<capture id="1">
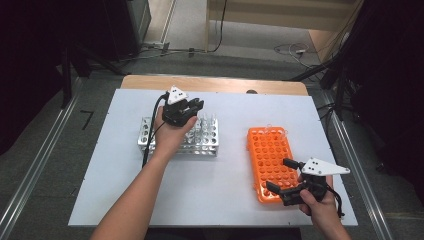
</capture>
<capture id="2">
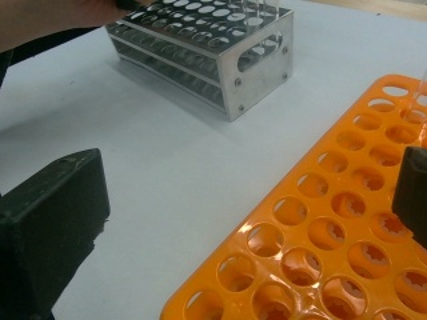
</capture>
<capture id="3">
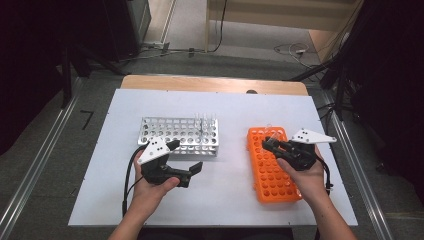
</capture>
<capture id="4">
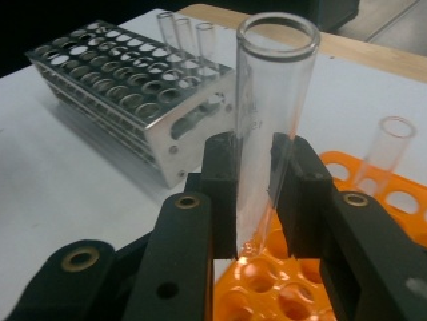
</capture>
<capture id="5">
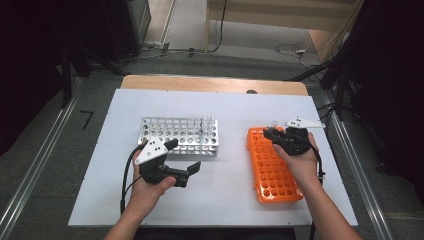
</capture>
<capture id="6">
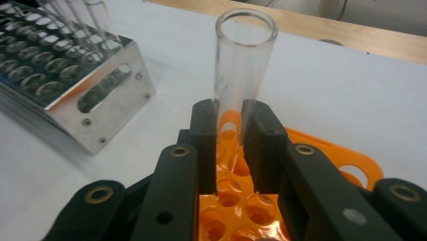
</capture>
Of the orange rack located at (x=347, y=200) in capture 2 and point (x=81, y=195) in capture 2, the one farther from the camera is the orange rack located at (x=347, y=200) in capture 2.
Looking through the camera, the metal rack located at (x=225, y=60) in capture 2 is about 25.1 cm away.
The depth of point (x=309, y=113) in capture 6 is 23.1 cm.
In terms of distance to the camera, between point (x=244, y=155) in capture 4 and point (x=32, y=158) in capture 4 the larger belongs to point (x=32, y=158) in capture 4.
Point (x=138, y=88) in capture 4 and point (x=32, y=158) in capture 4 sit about 16.5 cm from each other.
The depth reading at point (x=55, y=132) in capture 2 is 34.2 cm.
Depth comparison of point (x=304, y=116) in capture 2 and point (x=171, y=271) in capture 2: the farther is point (x=304, y=116) in capture 2.
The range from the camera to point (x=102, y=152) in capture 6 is 22.5 cm.
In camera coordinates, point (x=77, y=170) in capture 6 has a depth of 21.5 cm.
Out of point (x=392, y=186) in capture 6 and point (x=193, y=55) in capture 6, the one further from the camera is point (x=193, y=55) in capture 6.
